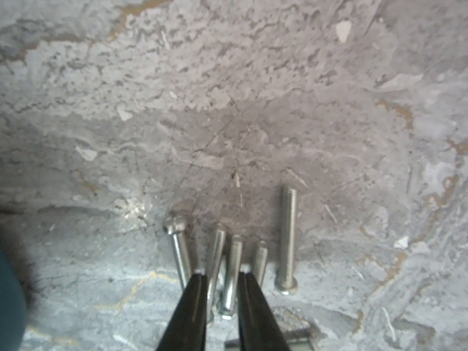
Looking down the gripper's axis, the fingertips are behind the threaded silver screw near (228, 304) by five millimetres.
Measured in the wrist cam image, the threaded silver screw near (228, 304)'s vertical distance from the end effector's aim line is eighteen millimetres down.
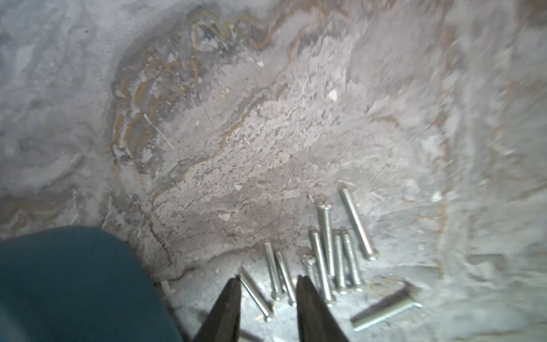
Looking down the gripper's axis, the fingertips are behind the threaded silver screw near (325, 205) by twenty-nine millimetres.
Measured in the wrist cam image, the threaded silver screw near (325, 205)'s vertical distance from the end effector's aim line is twenty-three millimetres up.
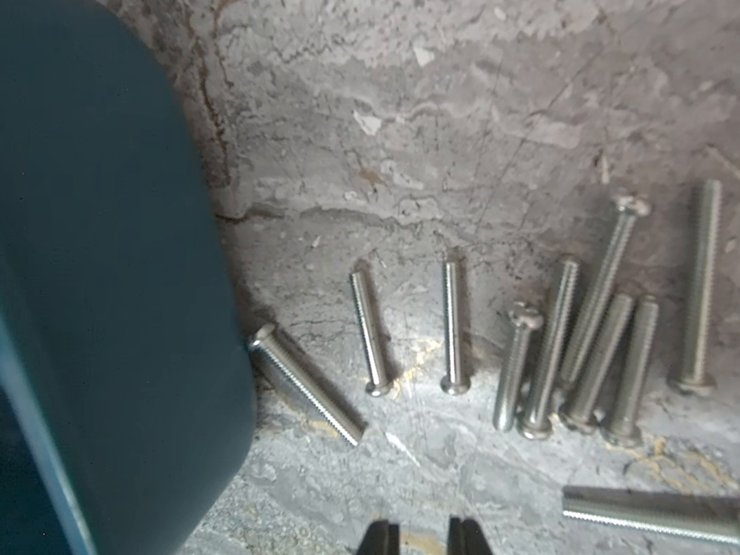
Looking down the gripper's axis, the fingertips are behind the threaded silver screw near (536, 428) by twenty-six millimetres.
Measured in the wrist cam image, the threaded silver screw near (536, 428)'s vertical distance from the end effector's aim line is four millimetres up.
